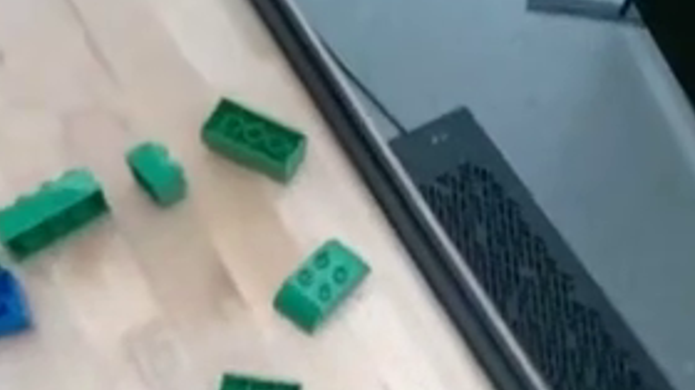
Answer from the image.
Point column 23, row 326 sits 53.0 centimeters from the camera.
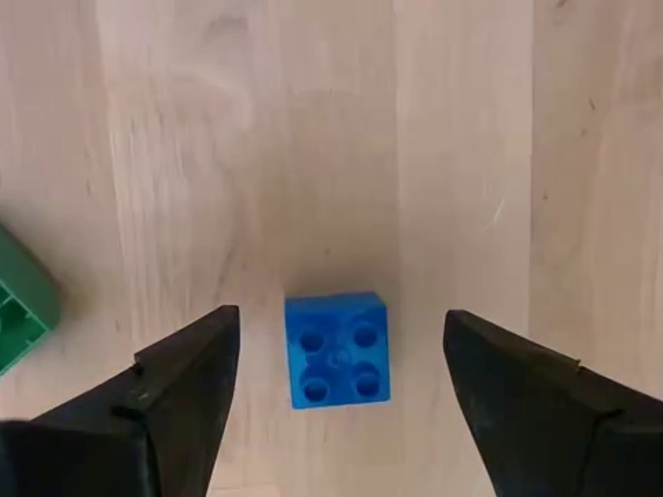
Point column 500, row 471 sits 8.8 centimeters from the camera.
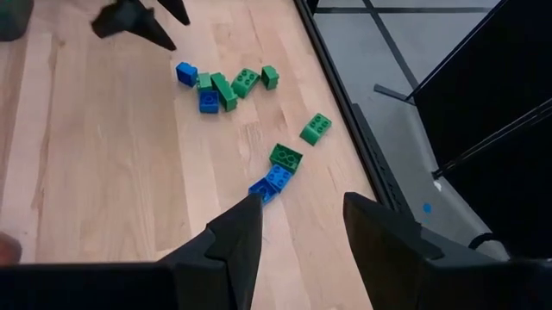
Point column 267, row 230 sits 41.4 centimeters from the camera.
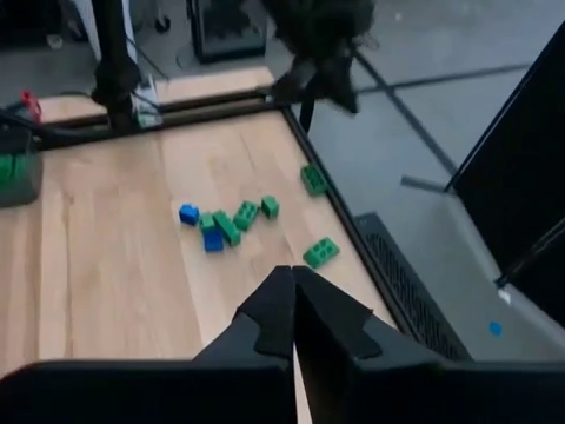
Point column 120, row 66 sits 70.2 centimeters from the camera.
